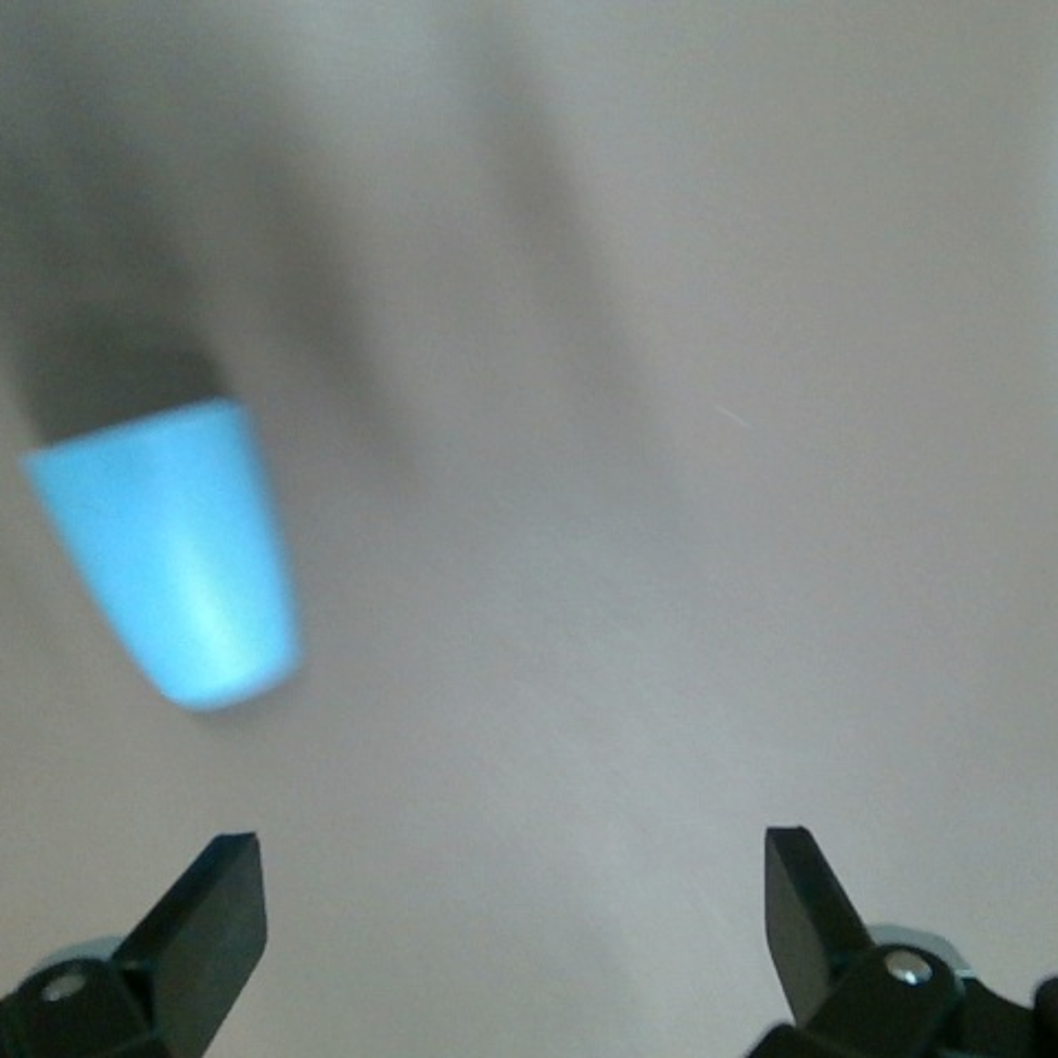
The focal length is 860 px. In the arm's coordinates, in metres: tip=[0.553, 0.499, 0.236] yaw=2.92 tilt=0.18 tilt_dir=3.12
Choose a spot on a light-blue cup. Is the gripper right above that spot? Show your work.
Light-blue cup: pixel (157, 501)
Going straight down, the gripper lands at: (453, 624)
Offset right in the picture ≈ -0.107 m
Offset up in the picture ≈ 0.061 m
Picture right, in the arm's axes = (cos(yaw), sin(yaw)) = (cos(2.92), sin(2.92)) = (-0.976, 0.220)
Picture up, in the arm's axes = (-sin(yaw), cos(yaw)) = (-0.220, -0.976)
Move = offset right * picture right + offset up * picture up = -0.107 * (-0.976, 0.220) + 0.061 * (-0.220, -0.976) = (0.091, -0.083) m
Target = tip + move = (0.553, 0.499) + (0.091, -0.083) = (0.644, 0.416) m
Length of the move = sqrt(0.091^2 + (-0.083)^2) = 0.123 m
Lined up (within 0.02 m)? 0.123 >= 0.02, so no
